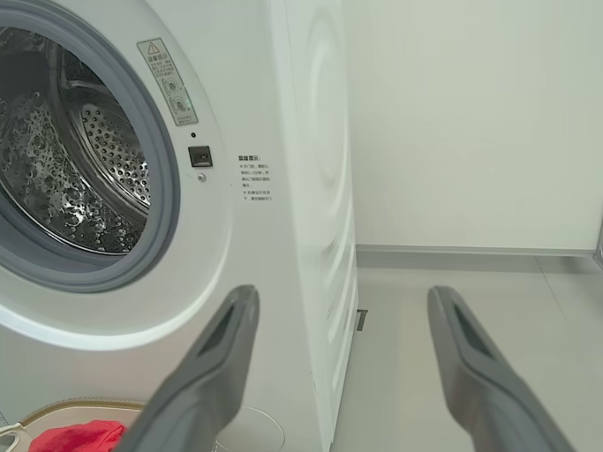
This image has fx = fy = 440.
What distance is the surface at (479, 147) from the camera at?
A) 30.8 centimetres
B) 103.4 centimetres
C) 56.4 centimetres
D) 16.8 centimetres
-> B)
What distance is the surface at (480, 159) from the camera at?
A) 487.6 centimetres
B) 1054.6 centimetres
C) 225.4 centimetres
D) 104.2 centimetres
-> D)
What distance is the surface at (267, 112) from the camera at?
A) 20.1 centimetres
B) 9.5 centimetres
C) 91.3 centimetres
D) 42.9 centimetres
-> D)
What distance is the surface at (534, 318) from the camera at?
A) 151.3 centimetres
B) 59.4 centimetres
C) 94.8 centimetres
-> C)
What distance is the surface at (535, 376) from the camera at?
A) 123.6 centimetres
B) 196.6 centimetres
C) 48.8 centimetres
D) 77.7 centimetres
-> D)
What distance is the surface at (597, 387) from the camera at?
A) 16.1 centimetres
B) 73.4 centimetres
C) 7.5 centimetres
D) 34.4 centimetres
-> B)
